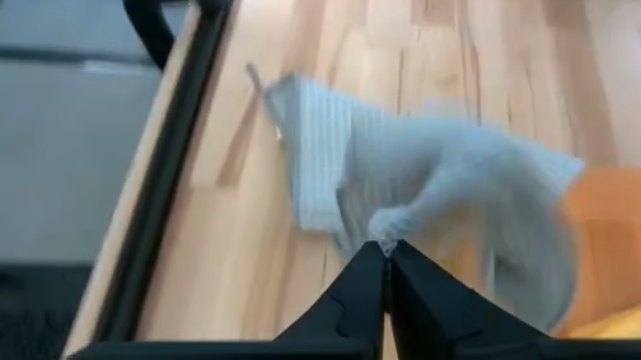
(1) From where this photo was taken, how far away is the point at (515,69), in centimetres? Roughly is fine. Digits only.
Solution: 37
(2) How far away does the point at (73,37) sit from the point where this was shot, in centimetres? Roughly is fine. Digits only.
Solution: 162
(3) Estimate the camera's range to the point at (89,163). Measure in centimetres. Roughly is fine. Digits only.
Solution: 136
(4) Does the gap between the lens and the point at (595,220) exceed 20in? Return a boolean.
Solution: false
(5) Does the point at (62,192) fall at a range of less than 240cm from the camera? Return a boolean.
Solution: true
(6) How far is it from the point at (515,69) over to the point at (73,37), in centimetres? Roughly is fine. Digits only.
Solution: 173
